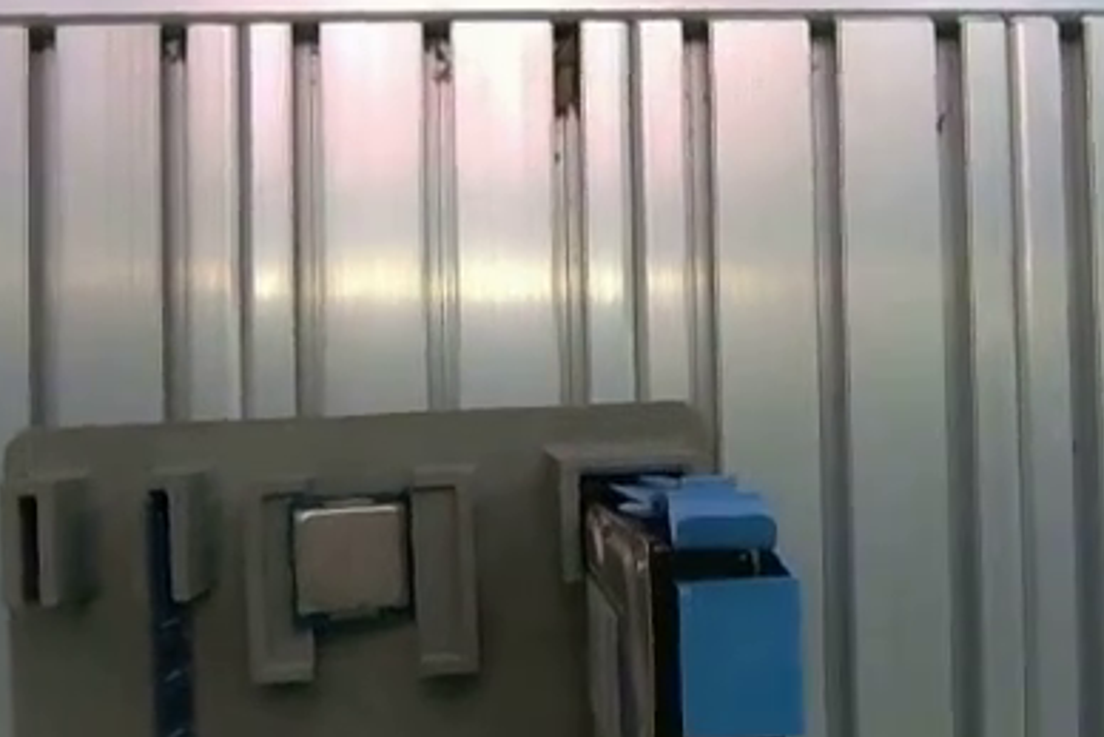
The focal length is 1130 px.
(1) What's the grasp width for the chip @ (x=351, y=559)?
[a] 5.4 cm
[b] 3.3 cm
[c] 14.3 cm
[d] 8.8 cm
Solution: b
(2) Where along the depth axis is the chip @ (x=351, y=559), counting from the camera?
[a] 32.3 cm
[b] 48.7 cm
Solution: a
